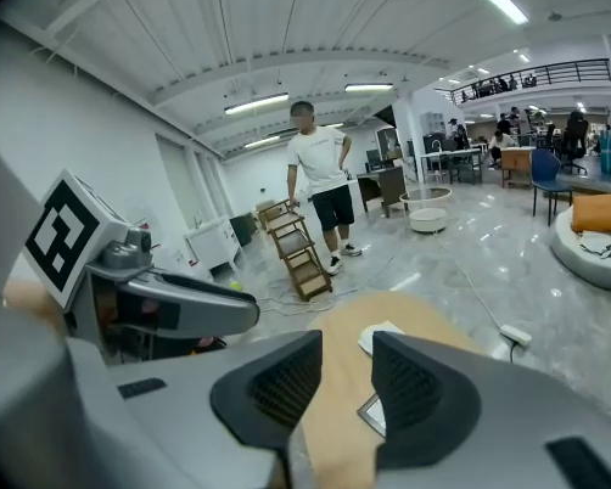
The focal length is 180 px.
1. How long would a straight line from the surface at (477, 214) to the surface at (314, 144) be?
a. 2.4 ft
b. 5.0 ft
c. 3.4 ft
d. 7.3 ft
d
2. I want to know how far the surface at (364, 251) is from the camera.
a. 6.6 ft
b. 12.7 ft
a
3. How far do you reckon the surface at (189, 337) is from the surface at (498, 204)?
a. 5.5 ft
b. 10.8 ft
b
4. Find the real distance, not the image one, between the surface at (190, 224) and the surface at (364, 251).
a. 6.8 ft
b. 9.8 ft
c. 14.1 ft
b
5. Is the surface at (190, 224) nearer the camera than the surface at (498, 204) is?
a. No
b. Yes
a
6. Between the surface at (314, 144) and the surface at (189, 337), what's closest to the camera?
a. the surface at (189, 337)
b. the surface at (314, 144)
a
